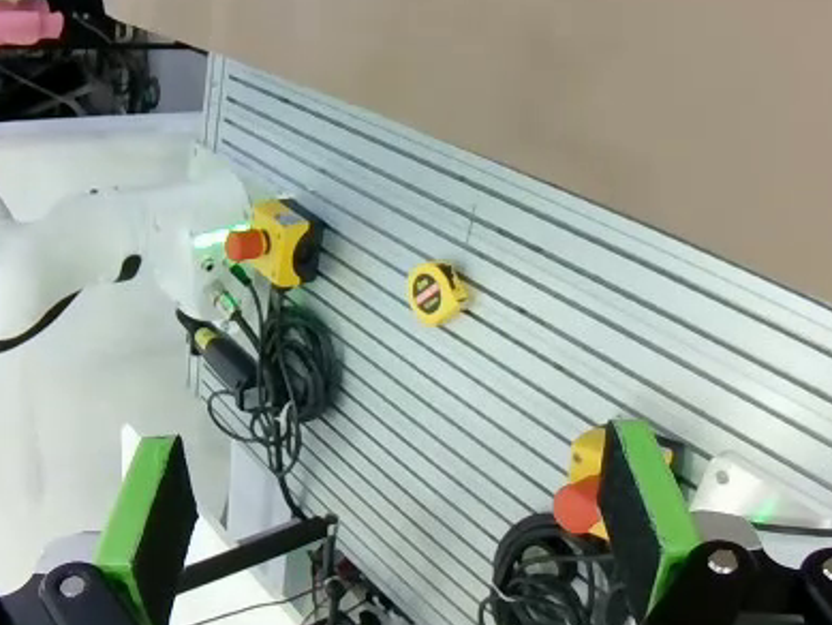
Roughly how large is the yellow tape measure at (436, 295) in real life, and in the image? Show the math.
Actual span ≈ 6.0 cm
Edges: (421, 264), (449, 320)
Span in the image = √((449 − 421)² + (320 − 264)²) = 63 px
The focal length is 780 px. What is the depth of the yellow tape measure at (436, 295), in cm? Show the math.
Distance = focal length × actual span ÷ span in the image = 780 × 6.0 ÷ 63 = 74.3 cm
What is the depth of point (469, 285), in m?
0.730
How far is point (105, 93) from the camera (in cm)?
339.7
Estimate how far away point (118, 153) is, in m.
2.084
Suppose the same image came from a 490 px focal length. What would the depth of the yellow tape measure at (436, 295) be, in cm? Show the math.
Distance = focal length × actual span ÷ span in the image = 490 × 6.0 ÷ 63 = 46.7 cm
